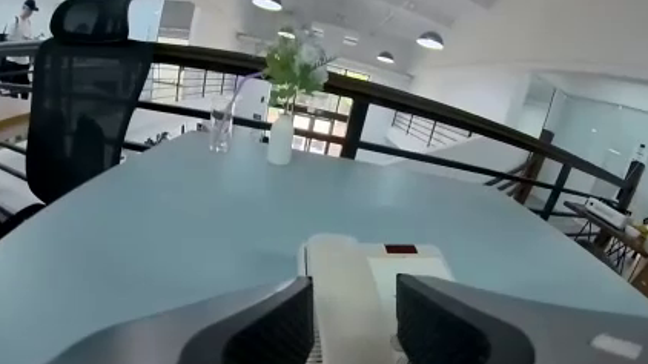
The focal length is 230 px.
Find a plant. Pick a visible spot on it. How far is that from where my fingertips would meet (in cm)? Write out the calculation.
Where the fingertips would meet: pixel (368, 269), depth: about 11.0 cm
Plant: pixel (297, 72), depth: about 48.8 cm
Ahead = object depth - fingertip depth = 48.8 - 11.0 = 37.8 cm
Right of the fingertips: about -13.2 cm
Down from the fingertips: about -25.4 cm
Total distance = sqrt(ahead^2 + right^2 + down^2) = sqrt(37.8^2 + (-13.2)^2 + (-25.4)^2) = 47.4 cm
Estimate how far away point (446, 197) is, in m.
0.651
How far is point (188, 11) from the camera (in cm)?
370.6
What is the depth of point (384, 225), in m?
0.423
